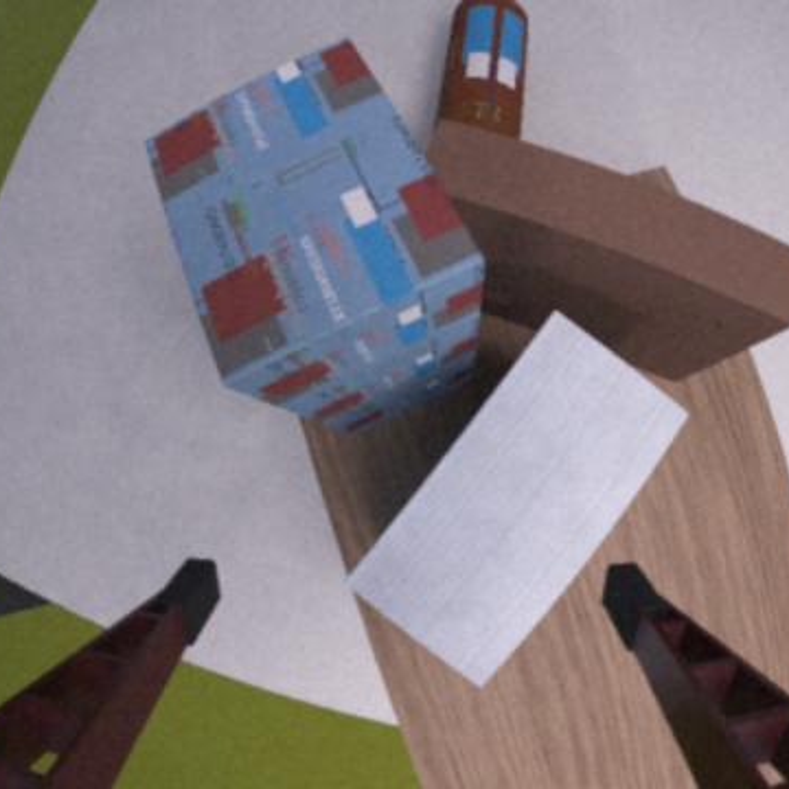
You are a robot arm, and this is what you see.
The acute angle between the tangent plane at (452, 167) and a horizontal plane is 0 degrees.
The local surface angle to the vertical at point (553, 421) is 90 degrees.
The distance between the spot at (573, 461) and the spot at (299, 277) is 12.1 centimetres.
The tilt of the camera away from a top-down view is 11 degrees.
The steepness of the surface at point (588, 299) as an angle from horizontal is 90 degrees.
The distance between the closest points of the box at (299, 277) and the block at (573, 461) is 1.9 centimetres.
